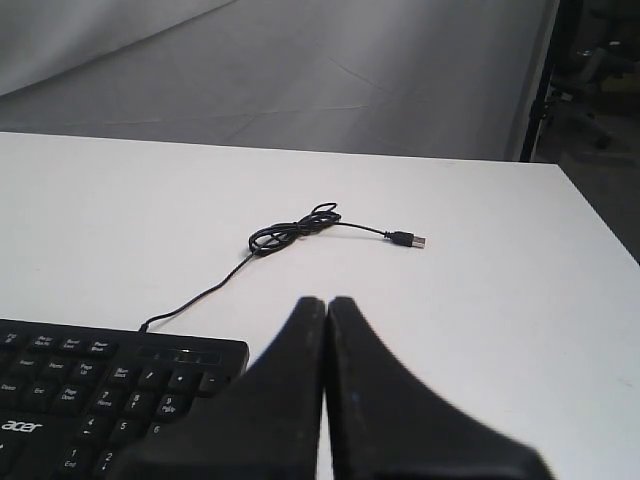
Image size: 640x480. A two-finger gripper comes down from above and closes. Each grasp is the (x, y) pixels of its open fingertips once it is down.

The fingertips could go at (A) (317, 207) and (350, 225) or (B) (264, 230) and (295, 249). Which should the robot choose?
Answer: B

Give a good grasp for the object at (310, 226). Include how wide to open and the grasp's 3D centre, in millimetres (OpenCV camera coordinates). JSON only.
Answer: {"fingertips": [[295, 216], [329, 235]], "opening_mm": 50, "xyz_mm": [-7, 6, 502]}

